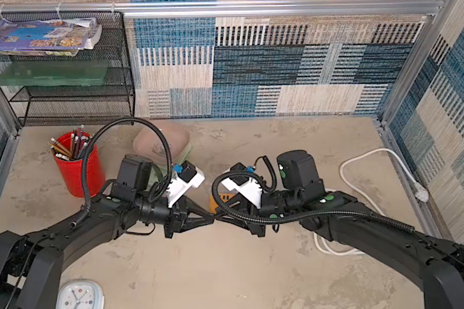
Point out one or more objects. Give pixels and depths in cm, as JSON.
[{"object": "green folder in shelf", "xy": [19, 73], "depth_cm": 100.8}, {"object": "colourful magazine on shelf", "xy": [66, 37], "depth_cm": 83.0}, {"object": "black wire mesh shelf", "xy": [95, 84], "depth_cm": 95.1}]
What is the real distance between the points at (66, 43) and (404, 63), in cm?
92.3
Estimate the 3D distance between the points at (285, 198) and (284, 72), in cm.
52.6
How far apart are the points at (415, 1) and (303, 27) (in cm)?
26.8
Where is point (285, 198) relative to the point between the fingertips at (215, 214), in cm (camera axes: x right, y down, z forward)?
13.2, -4.1, -6.9
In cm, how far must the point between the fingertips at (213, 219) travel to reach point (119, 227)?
22.4
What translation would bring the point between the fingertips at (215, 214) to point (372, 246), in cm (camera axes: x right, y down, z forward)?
21.2, 0.9, -25.1
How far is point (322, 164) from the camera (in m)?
1.124
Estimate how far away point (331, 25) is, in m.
1.026
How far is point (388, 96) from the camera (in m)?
1.211
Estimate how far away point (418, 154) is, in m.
1.124
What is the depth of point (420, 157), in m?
1.113
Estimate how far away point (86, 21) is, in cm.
92.3
